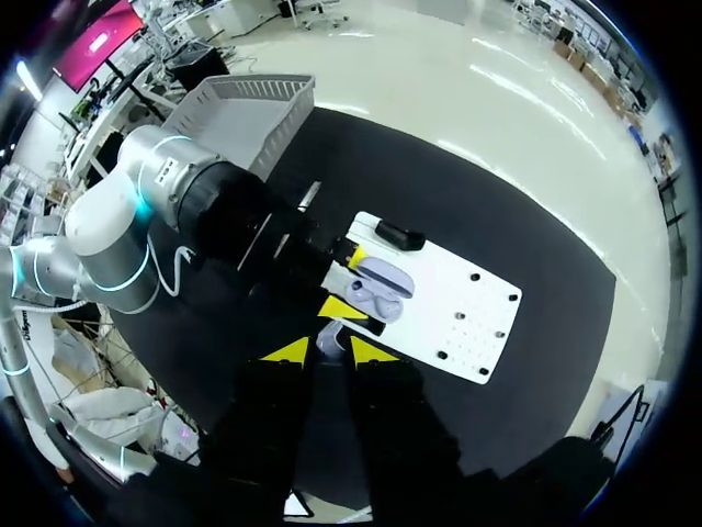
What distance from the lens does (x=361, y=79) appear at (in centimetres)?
141.6

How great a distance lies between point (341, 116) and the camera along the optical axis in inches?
15.28

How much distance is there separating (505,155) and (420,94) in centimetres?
74.0

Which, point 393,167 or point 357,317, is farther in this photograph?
point 393,167

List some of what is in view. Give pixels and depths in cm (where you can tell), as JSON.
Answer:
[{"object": "open case", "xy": [377, 292], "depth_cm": 17.1}, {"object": "earbud", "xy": [330, 343]}]

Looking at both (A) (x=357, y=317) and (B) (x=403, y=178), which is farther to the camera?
(B) (x=403, y=178)

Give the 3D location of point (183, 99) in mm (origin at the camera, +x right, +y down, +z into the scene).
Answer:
(-377, -384, 374)

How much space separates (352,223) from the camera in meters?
0.337

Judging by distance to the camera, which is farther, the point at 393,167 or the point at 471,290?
the point at 393,167

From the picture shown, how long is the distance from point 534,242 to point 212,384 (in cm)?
60.5

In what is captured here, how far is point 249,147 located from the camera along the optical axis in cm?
40.5

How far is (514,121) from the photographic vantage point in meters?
1.182

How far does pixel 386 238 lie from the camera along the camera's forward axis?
0.302m

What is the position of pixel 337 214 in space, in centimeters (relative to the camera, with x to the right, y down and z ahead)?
(-0.1, -6.2, 34.3)

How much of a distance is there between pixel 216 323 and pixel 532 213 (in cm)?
58.0

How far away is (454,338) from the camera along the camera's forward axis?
0.282 meters

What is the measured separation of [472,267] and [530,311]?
0.140 metres

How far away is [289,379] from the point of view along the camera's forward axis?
74 millimetres
